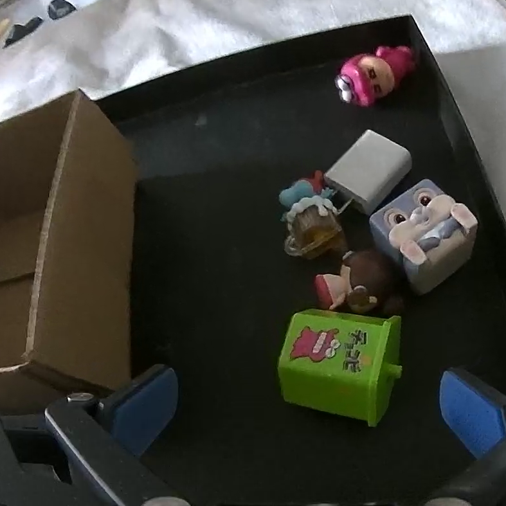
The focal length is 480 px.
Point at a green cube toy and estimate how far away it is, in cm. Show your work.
Pixel: (337, 366)
Opposite edges: (283, 342), (400, 376)
Span in pixels = √((400 - 283)² + (376 - 342)²) = 122 px
Real span ≈ 5.8 cm
Depth = focal length · real span / span in pixels = 480 · 5.8 / 122 = 22.8 cm
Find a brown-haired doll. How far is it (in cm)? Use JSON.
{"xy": [357, 283], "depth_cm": 25.1}
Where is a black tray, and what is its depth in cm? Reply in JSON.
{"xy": [218, 231], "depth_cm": 31.7}
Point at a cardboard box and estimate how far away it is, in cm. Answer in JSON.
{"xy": [0, 244], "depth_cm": 33.7}
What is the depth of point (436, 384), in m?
0.234
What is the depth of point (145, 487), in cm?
6.0
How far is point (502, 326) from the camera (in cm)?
24.0
